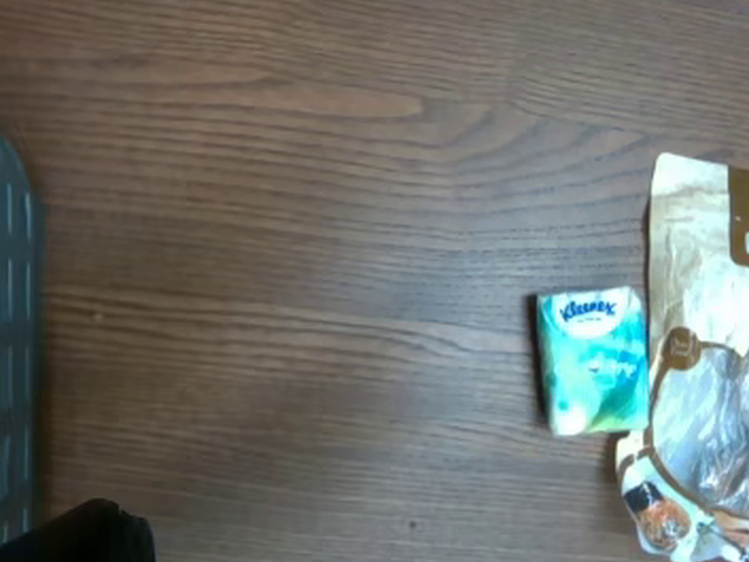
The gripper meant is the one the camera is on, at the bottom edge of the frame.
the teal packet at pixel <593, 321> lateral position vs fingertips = right: 7 centimetres
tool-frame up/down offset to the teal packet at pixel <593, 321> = down: 10 centimetres
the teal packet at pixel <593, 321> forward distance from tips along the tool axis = 25 centimetres
